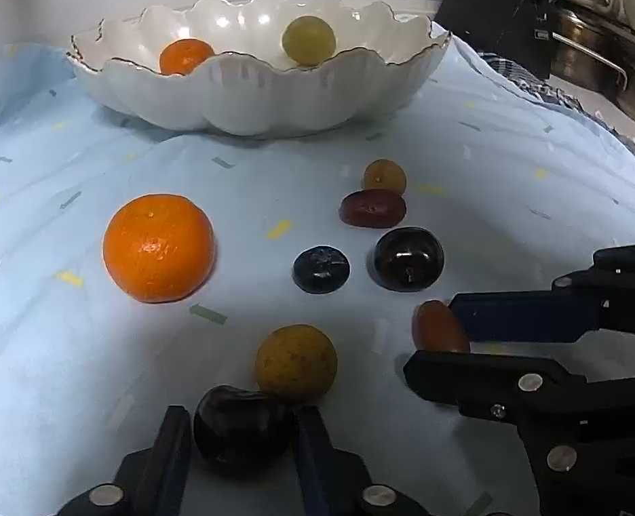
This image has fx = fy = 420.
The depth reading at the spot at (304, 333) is 13.1 cm.
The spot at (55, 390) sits 11.9 cm from the camera.
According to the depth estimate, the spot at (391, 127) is 28.3 cm from the camera.
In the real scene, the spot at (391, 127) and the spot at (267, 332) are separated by 19.3 cm, point to point.
